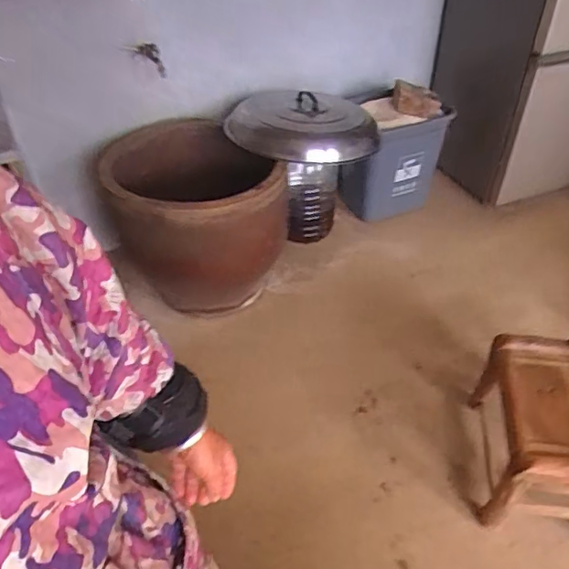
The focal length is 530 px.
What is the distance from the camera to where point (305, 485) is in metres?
1.341

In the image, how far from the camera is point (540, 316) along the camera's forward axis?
1789mm

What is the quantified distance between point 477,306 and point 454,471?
576 mm

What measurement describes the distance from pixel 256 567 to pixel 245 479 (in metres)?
0.203

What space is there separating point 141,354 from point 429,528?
106.4 centimetres

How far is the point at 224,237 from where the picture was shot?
4.707 ft

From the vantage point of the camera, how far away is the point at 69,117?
5.217 ft

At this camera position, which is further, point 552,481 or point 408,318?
point 408,318

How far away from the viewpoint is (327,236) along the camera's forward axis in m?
1.959

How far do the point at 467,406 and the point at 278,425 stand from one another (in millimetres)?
521

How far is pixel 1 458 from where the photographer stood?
19.7cm

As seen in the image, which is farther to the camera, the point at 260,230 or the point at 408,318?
the point at 408,318

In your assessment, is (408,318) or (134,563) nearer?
(134,563)

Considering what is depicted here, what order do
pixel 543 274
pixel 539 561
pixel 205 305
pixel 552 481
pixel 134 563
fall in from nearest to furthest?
1. pixel 134 563
2. pixel 552 481
3. pixel 539 561
4. pixel 205 305
5. pixel 543 274

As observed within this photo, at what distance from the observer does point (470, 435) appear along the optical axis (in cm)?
143.8

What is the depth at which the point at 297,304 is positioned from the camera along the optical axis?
5.970ft

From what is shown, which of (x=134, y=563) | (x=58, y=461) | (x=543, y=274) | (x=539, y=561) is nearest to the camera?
(x=58, y=461)

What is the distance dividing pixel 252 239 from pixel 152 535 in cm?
109.9

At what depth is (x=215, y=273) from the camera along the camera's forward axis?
60.40 inches

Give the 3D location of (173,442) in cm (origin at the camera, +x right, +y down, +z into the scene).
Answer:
(-11.7, 16.6, 55.7)

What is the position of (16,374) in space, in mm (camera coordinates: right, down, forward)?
(-110, 37, 217)

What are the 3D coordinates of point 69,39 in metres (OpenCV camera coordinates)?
(-0.574, -0.655, 1.415)

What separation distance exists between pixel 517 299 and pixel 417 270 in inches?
13.72
